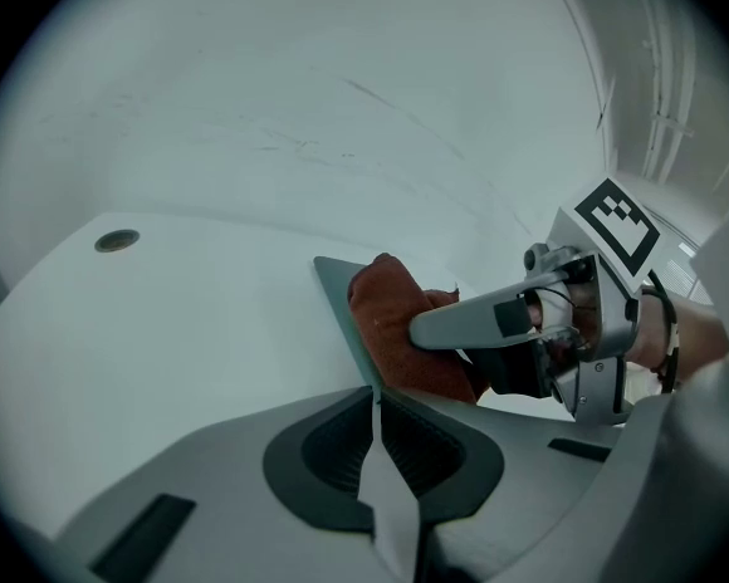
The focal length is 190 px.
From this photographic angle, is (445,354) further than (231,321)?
No

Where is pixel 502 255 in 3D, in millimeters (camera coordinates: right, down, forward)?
(660, -180, 782)

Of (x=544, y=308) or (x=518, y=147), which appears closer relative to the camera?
(x=544, y=308)

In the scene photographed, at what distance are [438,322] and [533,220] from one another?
108.6 cm

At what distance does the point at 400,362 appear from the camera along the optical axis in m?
0.13

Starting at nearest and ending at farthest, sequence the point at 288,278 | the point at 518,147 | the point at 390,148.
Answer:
1. the point at 288,278
2. the point at 390,148
3. the point at 518,147

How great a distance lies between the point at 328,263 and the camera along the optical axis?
0.29 meters

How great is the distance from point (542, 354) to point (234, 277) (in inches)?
12.31

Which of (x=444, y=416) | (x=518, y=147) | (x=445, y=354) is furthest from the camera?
(x=518, y=147)

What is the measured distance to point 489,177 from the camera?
494 millimetres

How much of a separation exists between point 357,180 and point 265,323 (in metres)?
0.35

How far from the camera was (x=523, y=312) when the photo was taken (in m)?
0.09

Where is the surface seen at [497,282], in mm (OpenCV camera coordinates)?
(728, -58, 910)

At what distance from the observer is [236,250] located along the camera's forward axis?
255 millimetres

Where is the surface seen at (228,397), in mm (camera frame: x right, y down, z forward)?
(-97, 73, 108)

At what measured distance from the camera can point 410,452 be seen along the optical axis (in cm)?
7.5

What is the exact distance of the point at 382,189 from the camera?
415 mm

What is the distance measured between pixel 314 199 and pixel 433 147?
31.4 centimetres

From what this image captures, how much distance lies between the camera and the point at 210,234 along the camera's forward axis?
0.26 metres

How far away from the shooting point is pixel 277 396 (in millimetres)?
123

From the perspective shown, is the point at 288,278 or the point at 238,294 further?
the point at 288,278

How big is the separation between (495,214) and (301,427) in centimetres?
82.8

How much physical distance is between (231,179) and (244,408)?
37.9cm
